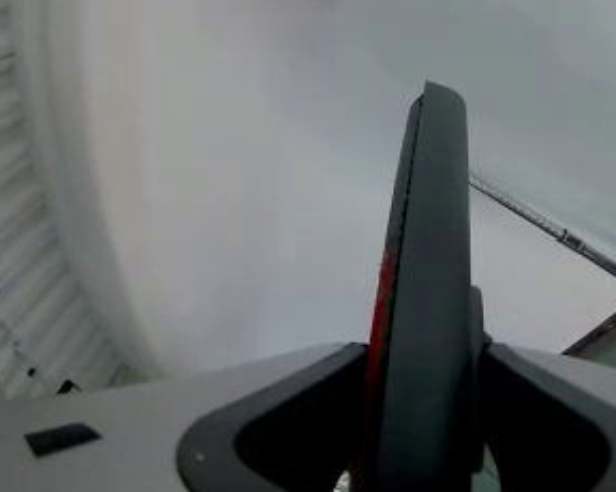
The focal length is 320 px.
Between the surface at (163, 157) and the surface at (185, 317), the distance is 1029 millimeters.
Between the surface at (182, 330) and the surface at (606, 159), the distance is 2151 millimeters.
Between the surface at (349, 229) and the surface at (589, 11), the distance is 823 millimeters.
